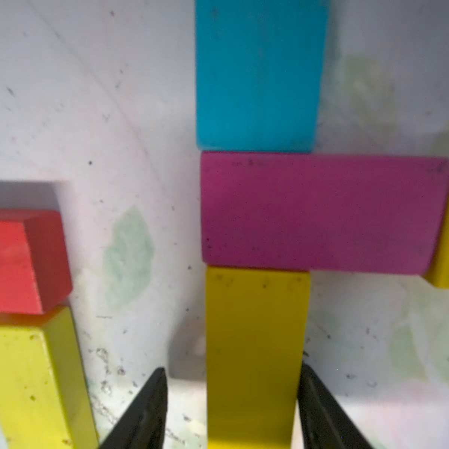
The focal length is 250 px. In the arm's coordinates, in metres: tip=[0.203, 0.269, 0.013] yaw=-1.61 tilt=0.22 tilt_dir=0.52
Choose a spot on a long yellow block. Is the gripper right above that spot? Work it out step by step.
Long yellow block: at (257, 342)
Spot straight below the gripper: (224, 374)
Offset right in the picture ≈ 0.011 m
Offset up in the picture ≈ 0.024 m
Picture right, in the arm's axes = (cos(yaw), sin(yaw)) = (cos(-1.61), sin(-1.61)) = (-0.039, -0.999)
Picture up, in the arm's axes = (-sin(yaw), cos(yaw)) = (0.999, -0.039)
Move = offset right * picture right + offset up * picture up = 0.011 * (-0.039, -0.999) + 0.024 * (0.999, -0.039) = (0.024, -0.012) m
Target = tip + move = (0.203, 0.269) + (0.024, -0.012) = (0.227, 0.257) m
Length of the move = sqrt(0.024^2 + (-0.012)^2) = 0.027 m
Lined up (within 0.02 m)? 0.027 >= 0.02, so no
